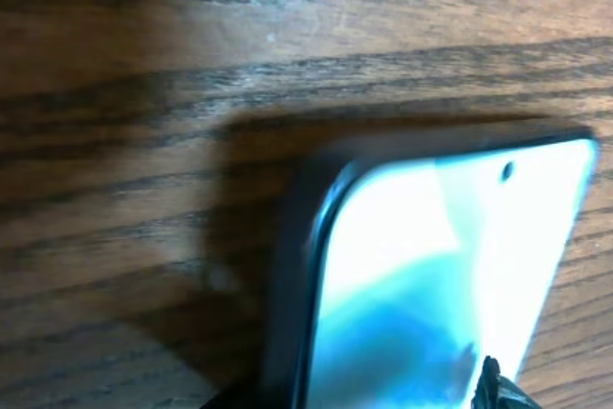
Question: Which way is the phone @ <430, 212>, left or right of the gripper jaws? Tell me briefly.
Answer: Right, no doubt.

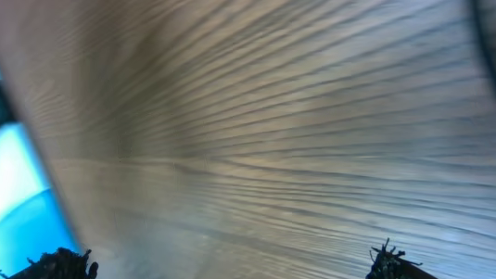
Question: Which way is the phone @ <3, 223>, left or right of the gripper jaws? Tell me briefly.
Answer: Left, no doubt.

